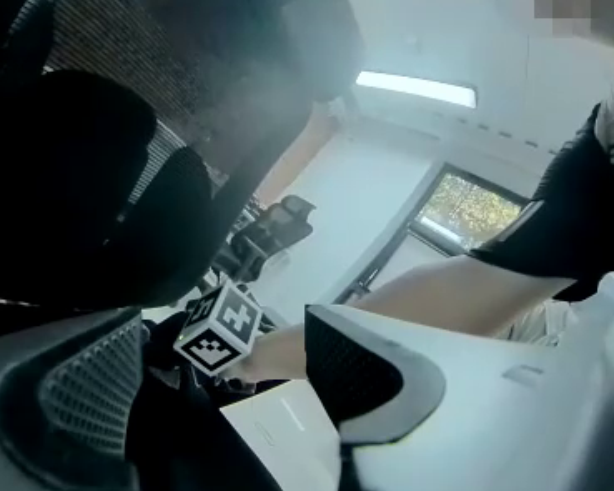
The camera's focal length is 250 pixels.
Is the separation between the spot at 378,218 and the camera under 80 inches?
no

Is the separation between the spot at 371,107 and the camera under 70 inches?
no

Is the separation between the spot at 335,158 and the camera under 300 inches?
yes

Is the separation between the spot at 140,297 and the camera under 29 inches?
yes

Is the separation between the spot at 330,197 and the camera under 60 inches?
no

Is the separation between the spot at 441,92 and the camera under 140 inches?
yes

